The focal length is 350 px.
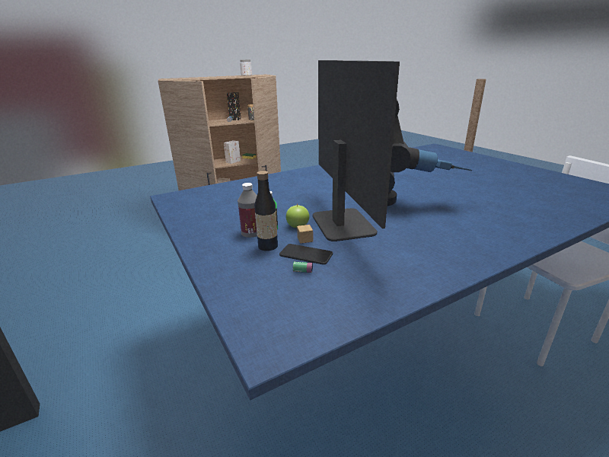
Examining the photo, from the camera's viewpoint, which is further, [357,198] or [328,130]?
[328,130]

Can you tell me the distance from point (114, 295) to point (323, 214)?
164.4 cm

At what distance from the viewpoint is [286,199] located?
1.410 m

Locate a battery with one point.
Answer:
(302,266)

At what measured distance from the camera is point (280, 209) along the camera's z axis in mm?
1321

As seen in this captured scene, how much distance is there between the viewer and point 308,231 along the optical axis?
1.067m

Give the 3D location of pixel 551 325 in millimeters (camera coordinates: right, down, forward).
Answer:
(1085, 426, 1545)

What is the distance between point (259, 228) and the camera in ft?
3.329

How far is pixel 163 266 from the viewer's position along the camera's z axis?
2494mm

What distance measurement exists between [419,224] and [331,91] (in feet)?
1.717

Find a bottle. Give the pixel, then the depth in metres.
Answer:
(247, 211), 1.083 metres

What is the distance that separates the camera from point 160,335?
1875 mm

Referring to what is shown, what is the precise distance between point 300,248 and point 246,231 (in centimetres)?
19.7

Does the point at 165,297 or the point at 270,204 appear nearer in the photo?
the point at 270,204

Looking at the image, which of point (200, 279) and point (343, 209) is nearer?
point (200, 279)

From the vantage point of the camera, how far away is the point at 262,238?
102.8 centimetres

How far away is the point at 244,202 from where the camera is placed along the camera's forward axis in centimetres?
107.4

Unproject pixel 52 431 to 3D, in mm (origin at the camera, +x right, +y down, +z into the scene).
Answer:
(-1002, 808, 1401)

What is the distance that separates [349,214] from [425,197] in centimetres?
36.3
